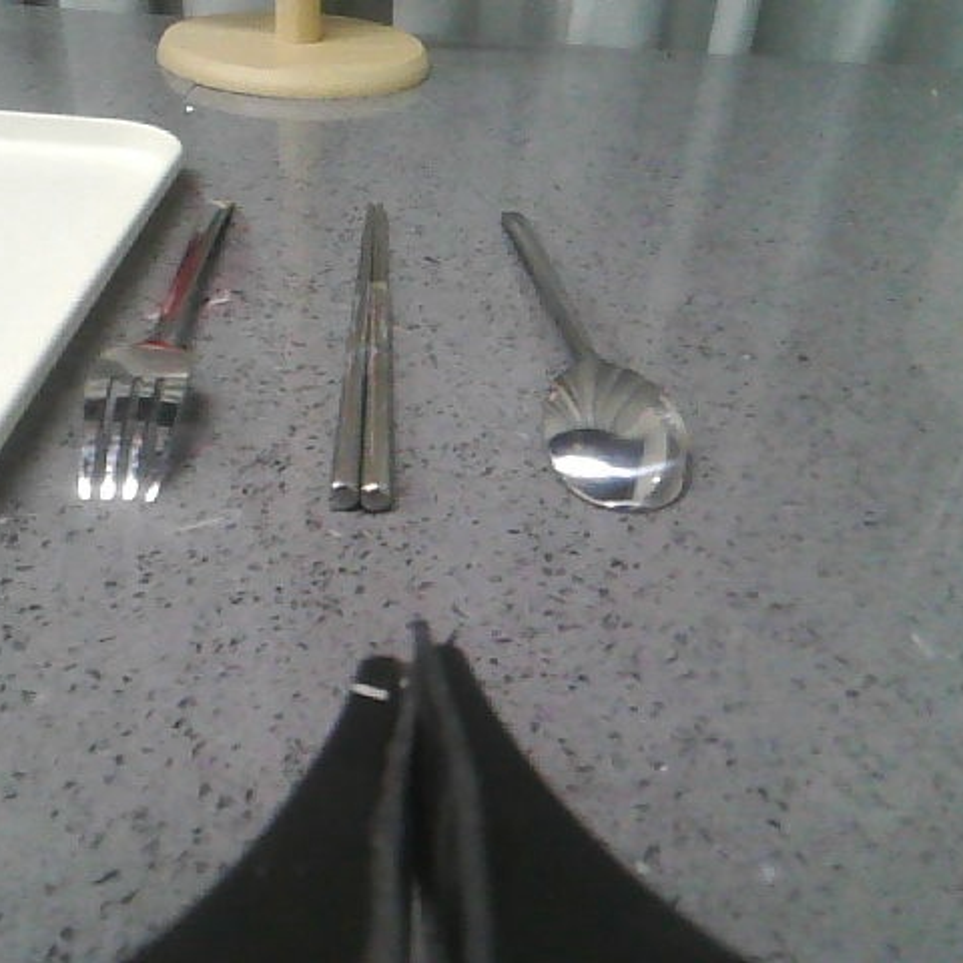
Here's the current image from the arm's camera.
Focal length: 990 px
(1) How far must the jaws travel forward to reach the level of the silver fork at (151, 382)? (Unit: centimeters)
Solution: 13.6 centimeters.
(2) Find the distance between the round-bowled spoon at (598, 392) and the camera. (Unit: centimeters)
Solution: 26.1 centimeters.
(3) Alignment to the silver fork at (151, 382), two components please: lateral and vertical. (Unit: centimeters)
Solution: 6.5 centimeters left, then 0.3 centimeters up.
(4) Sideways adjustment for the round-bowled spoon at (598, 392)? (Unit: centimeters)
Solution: 4.9 centimeters right.
